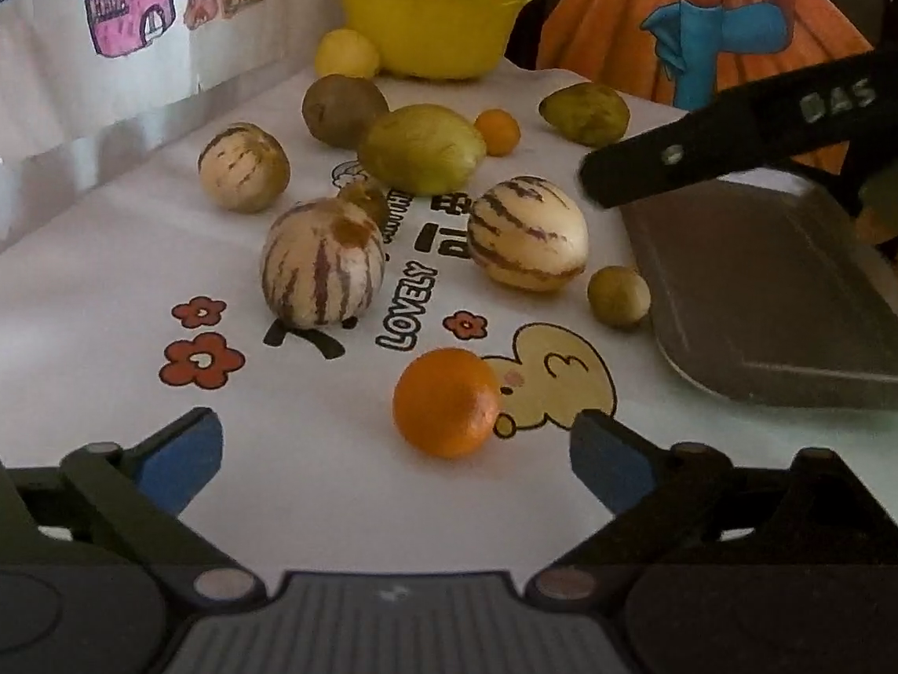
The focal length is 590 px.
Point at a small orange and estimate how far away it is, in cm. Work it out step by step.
Location: (449, 390)
Edge pixels: (426, 453), (467, 351)
Size in pixels = √((467 − 426)² + (453 − 351)²) = 110 px
True size ≈ 3.3 cm
Depth = focal length × true size ÷ size in pixels = 590 × 3.3 ÷ 110 = 17.7 cm
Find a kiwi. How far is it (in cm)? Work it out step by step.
Location: (340, 106)
Edge pixels: (315, 138), (365, 79)
Size in pixels = √((365 − 315)² + (138 − 79)²) = 77 px
True size ≈ 5.2 cm
Depth = focal length × true size ÷ size in pixels = 590 × 5.2 ÷ 77 = 39.8 cm
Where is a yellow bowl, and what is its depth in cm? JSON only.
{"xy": [427, 35], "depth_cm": 52.6}
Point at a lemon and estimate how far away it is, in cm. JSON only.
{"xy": [344, 53], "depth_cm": 51.3}
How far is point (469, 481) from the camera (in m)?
0.169
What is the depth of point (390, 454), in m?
0.177
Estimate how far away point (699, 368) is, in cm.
20.6
